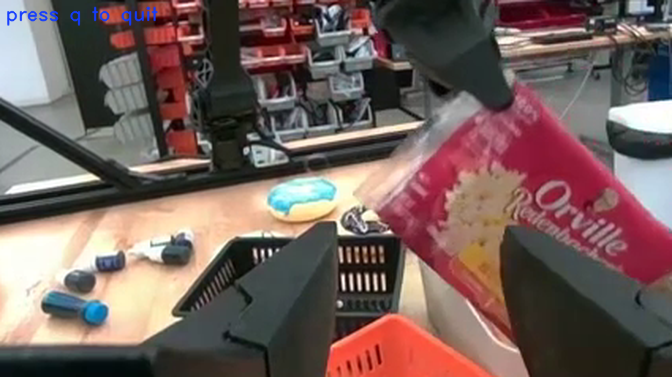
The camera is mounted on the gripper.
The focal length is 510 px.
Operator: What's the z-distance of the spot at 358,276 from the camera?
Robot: 0.42 metres
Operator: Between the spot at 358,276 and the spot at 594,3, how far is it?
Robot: 3.08 metres
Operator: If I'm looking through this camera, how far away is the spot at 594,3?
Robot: 2.86 metres
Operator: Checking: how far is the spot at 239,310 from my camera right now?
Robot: 0.07 metres
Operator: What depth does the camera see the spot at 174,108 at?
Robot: 2.57 metres
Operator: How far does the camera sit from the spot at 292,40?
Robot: 2.25 metres
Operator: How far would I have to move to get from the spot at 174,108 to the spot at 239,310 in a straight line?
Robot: 2.65 metres
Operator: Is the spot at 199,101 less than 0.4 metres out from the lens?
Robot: no
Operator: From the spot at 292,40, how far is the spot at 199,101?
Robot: 1.63 metres
